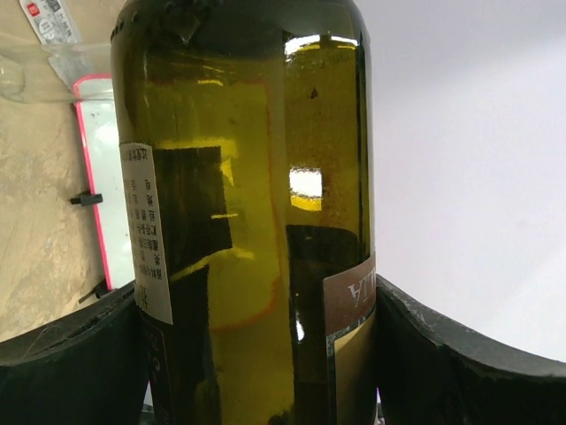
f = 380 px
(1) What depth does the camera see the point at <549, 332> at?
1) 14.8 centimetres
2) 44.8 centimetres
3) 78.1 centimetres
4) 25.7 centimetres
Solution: 3) 78.1 centimetres
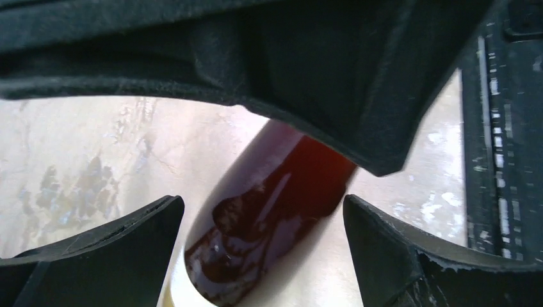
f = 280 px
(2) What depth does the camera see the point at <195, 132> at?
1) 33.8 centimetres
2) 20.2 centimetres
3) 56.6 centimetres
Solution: 1) 33.8 centimetres
